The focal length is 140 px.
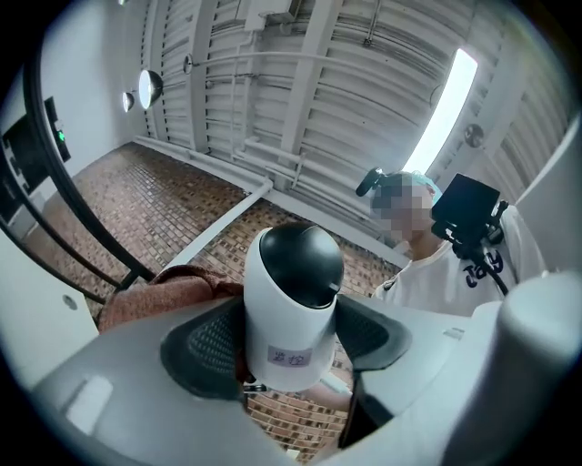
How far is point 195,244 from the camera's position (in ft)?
3.10

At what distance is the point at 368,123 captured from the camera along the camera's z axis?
115.5 centimetres

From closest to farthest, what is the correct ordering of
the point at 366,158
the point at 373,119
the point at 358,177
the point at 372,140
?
the point at 373,119 < the point at 372,140 < the point at 366,158 < the point at 358,177

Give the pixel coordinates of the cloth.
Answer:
(160,296)

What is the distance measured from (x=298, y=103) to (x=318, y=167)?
69.6cm

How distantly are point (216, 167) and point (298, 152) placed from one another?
1.27m

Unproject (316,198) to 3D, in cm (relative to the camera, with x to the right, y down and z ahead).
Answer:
(40.9, -48.8, 209.1)

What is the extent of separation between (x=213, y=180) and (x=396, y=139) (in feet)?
7.74

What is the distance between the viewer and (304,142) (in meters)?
1.62

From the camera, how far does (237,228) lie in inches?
52.61

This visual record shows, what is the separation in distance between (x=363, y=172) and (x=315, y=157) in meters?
0.66

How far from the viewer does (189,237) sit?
1.15 metres

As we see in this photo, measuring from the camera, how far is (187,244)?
1099 mm

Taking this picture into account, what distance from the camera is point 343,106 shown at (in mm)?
1149

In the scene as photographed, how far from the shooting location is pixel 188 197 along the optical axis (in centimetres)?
145.2

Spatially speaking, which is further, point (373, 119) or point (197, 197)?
point (197, 197)

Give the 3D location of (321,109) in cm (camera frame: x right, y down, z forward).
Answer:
(35.4, -138.6, 126.2)

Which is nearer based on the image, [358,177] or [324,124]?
[324,124]
